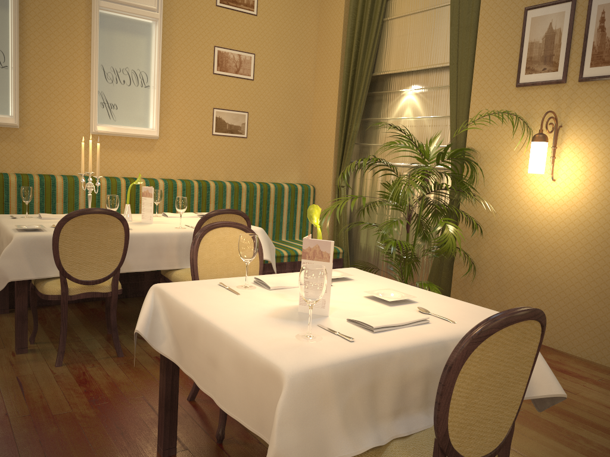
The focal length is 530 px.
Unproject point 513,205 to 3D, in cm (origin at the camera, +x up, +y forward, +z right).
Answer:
(19, 432, 171)

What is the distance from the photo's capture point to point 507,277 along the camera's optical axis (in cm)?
438

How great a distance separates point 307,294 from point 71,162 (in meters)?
4.15

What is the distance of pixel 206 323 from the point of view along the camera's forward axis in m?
1.77

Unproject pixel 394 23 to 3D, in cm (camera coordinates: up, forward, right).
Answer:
(216, 555, 94)

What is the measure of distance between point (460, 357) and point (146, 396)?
203 cm

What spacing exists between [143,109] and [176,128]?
1.23 feet

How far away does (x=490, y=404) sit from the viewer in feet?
4.90

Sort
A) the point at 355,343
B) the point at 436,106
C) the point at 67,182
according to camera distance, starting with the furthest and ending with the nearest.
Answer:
the point at 436,106, the point at 67,182, the point at 355,343

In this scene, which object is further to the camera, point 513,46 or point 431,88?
point 431,88

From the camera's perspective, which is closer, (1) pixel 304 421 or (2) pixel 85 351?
(1) pixel 304 421

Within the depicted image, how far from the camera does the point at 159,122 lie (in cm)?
538

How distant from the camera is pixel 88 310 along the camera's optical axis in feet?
13.9

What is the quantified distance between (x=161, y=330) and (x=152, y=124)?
378cm

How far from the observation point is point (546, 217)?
13.4 ft

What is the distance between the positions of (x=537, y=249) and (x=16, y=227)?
3733mm

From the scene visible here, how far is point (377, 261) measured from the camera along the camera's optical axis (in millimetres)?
5890

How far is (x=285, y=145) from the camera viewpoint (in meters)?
6.37

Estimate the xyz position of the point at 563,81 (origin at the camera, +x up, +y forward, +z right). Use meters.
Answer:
(1.10, 3.95, 1.93)

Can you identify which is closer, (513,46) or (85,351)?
(85,351)

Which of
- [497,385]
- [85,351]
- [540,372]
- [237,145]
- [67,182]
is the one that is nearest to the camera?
[497,385]

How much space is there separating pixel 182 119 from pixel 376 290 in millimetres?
3951

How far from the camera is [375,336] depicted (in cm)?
171
